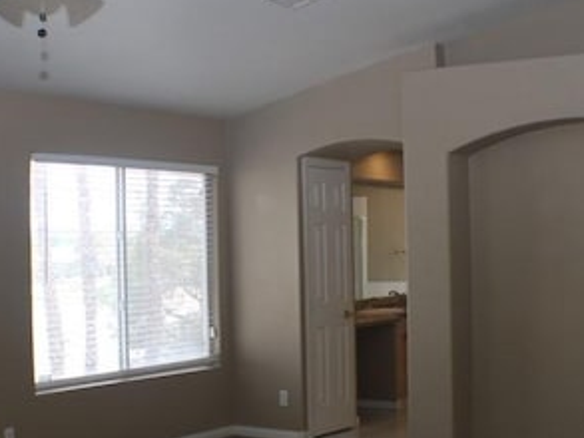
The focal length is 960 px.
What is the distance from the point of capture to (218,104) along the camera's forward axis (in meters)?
7.38

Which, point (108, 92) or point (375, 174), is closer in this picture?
point (108, 92)

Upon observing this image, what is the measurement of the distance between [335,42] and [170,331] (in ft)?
8.33

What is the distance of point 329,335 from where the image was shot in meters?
7.70

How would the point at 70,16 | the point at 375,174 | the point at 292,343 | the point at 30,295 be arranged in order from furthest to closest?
the point at 375,174 → the point at 292,343 → the point at 30,295 → the point at 70,16

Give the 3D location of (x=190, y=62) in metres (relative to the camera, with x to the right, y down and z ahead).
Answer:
(-0.67, -1.03, 6.32)

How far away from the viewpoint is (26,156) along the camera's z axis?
6.30 m

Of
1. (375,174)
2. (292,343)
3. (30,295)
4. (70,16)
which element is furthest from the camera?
(375,174)

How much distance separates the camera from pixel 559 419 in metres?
6.51

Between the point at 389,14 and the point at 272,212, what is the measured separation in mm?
2056

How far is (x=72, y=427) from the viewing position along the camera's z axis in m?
6.48

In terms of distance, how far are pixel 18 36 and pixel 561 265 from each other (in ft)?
12.5

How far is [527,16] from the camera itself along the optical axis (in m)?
6.72

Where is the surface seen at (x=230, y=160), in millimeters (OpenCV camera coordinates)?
(-507, -481, 7837)

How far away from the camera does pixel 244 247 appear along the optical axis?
7708 mm

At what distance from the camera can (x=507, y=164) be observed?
674 cm

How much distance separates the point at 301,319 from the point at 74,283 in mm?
1785

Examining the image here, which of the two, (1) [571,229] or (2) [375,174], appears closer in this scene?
(1) [571,229]

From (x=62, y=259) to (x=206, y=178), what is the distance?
5.16ft

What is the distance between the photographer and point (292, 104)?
24.5 ft

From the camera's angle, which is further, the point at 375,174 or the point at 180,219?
the point at 375,174

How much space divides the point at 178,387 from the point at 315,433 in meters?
1.14

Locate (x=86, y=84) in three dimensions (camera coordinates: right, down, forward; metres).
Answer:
(-1.37, -0.90, 6.37)
